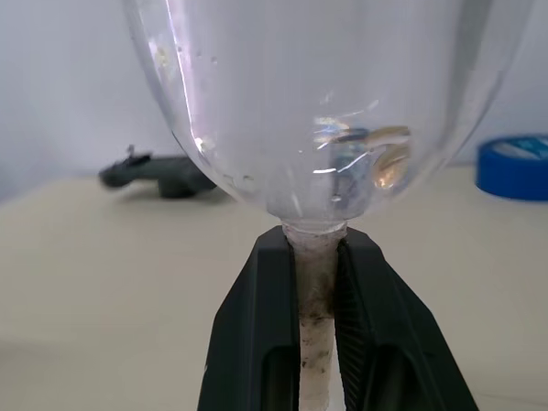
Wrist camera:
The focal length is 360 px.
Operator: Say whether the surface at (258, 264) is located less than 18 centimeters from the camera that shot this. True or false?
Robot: true
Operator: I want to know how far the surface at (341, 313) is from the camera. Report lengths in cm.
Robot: 7.7
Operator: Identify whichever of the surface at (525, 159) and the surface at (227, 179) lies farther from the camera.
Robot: surface at (525, 159)
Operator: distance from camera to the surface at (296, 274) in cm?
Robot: 8.1
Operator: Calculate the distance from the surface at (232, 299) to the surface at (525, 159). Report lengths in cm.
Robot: 46.2
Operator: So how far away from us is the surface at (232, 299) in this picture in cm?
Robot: 7.2
